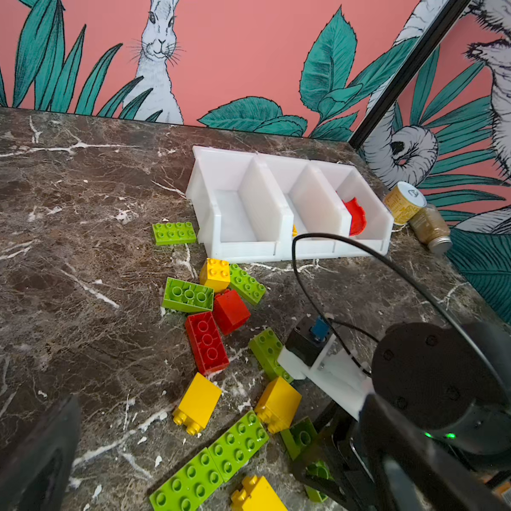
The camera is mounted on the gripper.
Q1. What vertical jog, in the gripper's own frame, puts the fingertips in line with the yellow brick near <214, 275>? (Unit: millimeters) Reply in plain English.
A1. Move the gripper 114 mm down.

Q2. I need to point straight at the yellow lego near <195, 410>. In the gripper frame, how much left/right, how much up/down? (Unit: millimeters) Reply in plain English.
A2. It's 19 mm left and 174 mm down in the gripper's frame.

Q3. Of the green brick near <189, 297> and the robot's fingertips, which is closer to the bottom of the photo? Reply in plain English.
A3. The robot's fingertips are closer to the bottom edge than the green brick near <189, 297>.

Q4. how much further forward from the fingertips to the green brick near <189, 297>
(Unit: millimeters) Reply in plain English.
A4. Roughly 247 mm ahead of the tips.

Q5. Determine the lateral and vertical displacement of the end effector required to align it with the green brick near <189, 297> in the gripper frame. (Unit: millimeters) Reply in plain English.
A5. The alignment correction needed for the green brick near <189, 297> in gripper coordinates is 32 mm left and 136 mm down.

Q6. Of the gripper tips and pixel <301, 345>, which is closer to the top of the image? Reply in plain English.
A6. Pixel <301, 345> is closer to the top edge than the gripper tips.

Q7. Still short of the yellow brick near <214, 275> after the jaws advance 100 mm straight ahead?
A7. Yep.

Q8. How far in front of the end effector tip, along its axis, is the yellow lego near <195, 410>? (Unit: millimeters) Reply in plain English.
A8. 124 mm from the fingertips.

